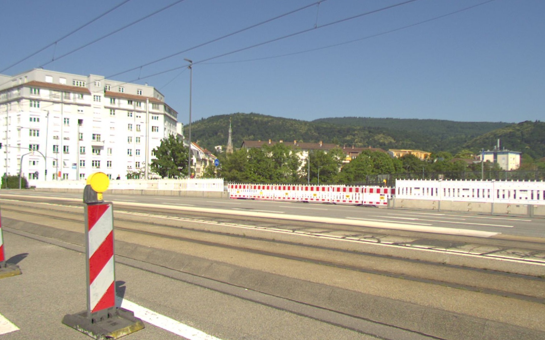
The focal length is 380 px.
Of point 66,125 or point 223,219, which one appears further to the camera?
point 66,125

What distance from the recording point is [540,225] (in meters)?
12.6

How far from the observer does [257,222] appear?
35.6 feet

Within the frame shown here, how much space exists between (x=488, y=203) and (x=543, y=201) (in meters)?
1.91

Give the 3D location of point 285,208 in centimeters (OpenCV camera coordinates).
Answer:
(63, 188, 1937)

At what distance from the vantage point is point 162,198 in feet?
101

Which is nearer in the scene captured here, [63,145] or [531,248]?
[531,248]

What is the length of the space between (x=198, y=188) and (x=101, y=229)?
2101 cm

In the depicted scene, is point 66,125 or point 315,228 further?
point 66,125

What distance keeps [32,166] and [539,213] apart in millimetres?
83540

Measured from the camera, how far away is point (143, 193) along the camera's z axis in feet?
115

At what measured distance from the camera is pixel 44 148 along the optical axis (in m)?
76.5

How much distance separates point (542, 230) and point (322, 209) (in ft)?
30.2

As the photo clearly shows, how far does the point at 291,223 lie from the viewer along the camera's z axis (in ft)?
34.5

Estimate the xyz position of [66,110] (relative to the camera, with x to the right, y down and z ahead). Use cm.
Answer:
(-4297, -1200, 7910)

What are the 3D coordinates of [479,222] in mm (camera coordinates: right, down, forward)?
(7130, 1756, 13404)

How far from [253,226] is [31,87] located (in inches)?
3251

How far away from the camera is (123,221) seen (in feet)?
35.9

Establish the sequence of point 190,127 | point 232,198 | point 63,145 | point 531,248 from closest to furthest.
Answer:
point 531,248, point 232,198, point 190,127, point 63,145

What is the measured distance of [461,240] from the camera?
25.2ft

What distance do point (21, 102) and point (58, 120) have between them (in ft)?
23.4

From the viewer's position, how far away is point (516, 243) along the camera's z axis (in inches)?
291

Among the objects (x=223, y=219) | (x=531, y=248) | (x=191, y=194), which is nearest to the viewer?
(x=531, y=248)
